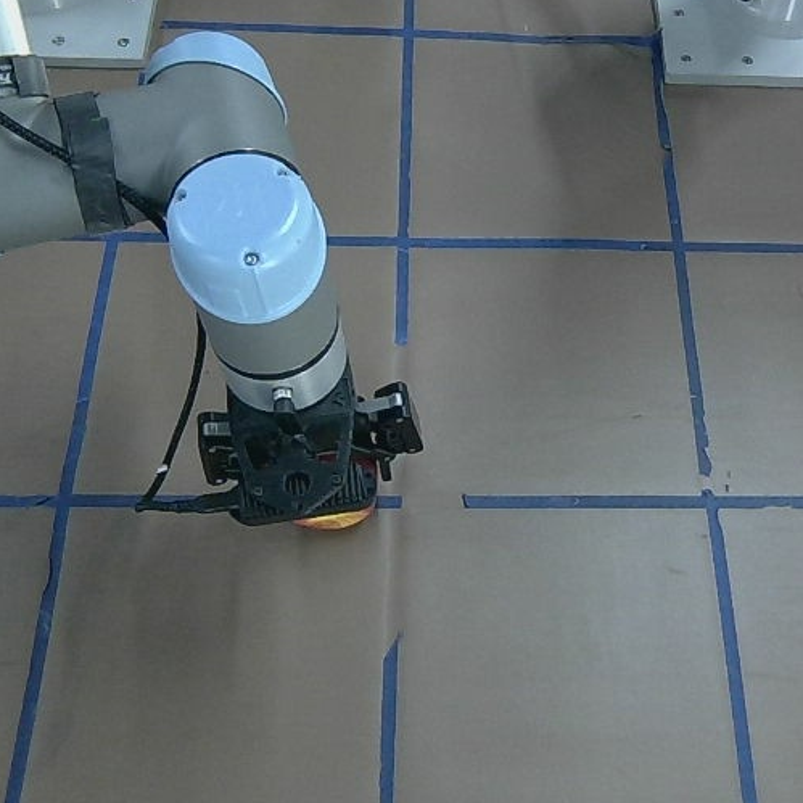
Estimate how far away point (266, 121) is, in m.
0.630
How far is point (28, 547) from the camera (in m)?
0.824
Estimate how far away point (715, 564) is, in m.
0.838
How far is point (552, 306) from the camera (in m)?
0.946
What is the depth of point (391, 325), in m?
0.934
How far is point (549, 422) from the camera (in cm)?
89.4
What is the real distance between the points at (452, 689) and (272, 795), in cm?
13.8
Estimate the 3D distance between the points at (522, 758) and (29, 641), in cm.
35.5
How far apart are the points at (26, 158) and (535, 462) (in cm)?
43.6
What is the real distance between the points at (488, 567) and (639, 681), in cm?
13.5
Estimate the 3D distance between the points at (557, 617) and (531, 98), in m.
0.490
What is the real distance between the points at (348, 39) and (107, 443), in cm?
46.0
